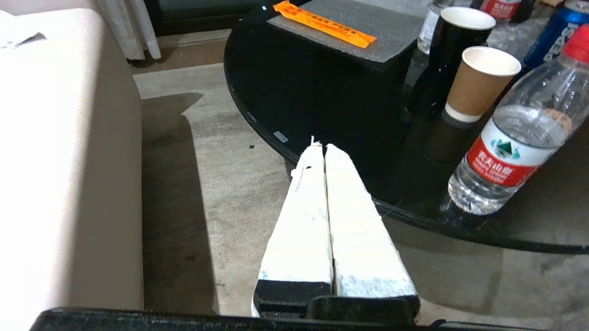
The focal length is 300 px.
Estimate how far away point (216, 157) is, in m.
0.99
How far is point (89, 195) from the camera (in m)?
0.42
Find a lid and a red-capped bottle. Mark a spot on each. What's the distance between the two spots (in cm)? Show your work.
Lid: pixel (575, 51), depth ≈ 22.4 cm
Red-capped bottle: pixel (540, 113), depth ≈ 25.1 cm
Offset across the image ≈ 4.2 cm
Depth offset = 25.1 − 22.4 = 2.7 cm
Straight-line distance = √(offset across the image² + depth offset²) = √(4.2² + 2.7²) = 5.0 cm
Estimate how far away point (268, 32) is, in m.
0.66
